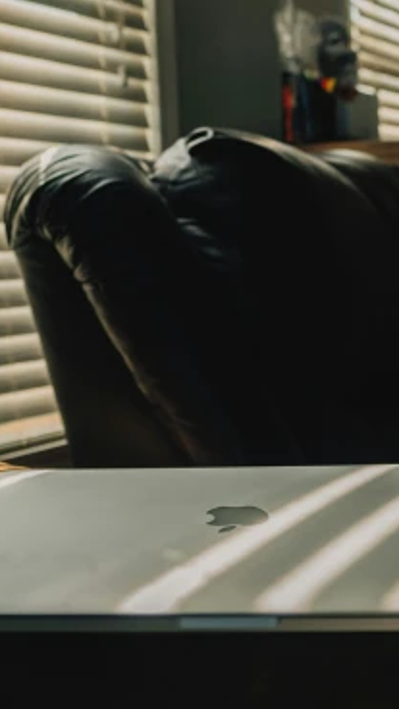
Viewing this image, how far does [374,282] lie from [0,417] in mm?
751

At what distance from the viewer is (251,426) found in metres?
1.17

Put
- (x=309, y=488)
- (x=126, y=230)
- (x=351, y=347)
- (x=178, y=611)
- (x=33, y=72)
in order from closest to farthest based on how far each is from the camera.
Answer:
(x=178, y=611) < (x=309, y=488) < (x=126, y=230) < (x=351, y=347) < (x=33, y=72)

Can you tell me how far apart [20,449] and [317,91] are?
1.24m

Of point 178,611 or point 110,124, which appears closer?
point 178,611

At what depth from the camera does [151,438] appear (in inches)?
48.4

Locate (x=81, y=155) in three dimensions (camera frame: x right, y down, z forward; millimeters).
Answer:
(-144, -245, 1298)

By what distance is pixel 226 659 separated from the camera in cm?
52

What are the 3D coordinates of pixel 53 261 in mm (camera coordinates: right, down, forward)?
(-174, -112, 1269)

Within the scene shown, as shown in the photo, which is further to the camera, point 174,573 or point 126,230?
point 126,230

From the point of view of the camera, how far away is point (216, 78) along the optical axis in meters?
2.56

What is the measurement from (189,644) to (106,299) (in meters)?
0.69

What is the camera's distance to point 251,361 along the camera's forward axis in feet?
3.97

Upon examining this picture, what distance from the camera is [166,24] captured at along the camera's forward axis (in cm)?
230

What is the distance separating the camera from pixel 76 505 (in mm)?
635

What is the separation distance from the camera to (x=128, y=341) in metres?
1.17

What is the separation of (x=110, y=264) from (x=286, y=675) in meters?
0.73

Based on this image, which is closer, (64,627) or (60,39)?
(64,627)

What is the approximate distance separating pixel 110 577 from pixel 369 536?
0.13 meters

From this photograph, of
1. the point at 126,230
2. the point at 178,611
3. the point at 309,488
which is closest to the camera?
the point at 178,611

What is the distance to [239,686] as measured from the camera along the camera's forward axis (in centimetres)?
51

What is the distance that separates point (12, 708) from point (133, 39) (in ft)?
6.17

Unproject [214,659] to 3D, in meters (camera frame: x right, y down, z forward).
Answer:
(0.01, 0.15, 0.52)
